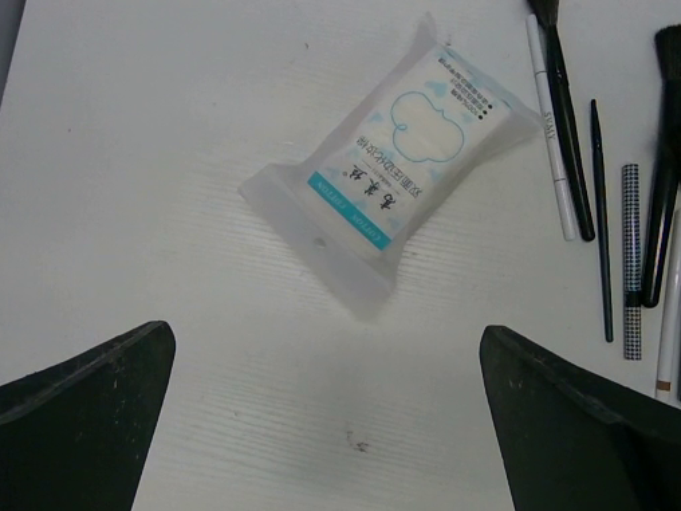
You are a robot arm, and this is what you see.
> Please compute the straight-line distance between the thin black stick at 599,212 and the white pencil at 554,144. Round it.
5 cm
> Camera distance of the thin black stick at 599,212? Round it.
34 cm
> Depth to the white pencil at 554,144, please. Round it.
35 cm
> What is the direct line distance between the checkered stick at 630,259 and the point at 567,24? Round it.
16 cm
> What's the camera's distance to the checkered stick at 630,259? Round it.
34 cm
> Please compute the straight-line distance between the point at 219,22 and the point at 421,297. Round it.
23 cm
